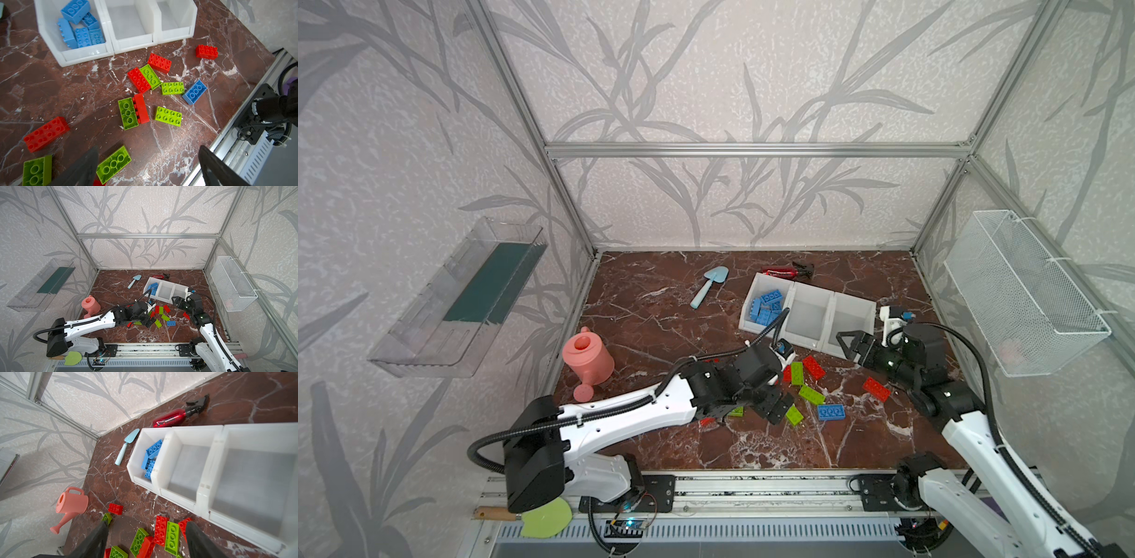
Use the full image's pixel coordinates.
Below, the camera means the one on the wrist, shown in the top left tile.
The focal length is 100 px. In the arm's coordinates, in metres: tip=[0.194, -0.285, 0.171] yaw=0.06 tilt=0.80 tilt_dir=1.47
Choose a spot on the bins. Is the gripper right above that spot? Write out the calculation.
Bins: pixel (111, 40)
Spot straight below the gripper: (135, 138)
Offset right in the picture ≈ -0.067 m
Offset up in the picture ≈ 0.202 m
Picture right, in the arm's axes = (cos(yaw), sin(yaw)) = (cos(0.06), sin(0.06)) = (0.998, 0.060)
Picture up, in the arm's axes = (-sin(yaw), cos(yaw)) = (-0.060, 0.998)
Move = offset right * picture right + offset up * picture up = -0.067 * (0.998, 0.060) + 0.202 * (-0.060, 0.998) = (-0.079, 0.198) m
Target = tip + move = (0.194, -0.285) + (-0.079, 0.198) = (0.115, -0.087) m
Distance to move = sqrt((-0.079)^2 + 0.198^2) = 0.213 m
Lined up (within 0.02 m)? 0.213 >= 0.02, so no
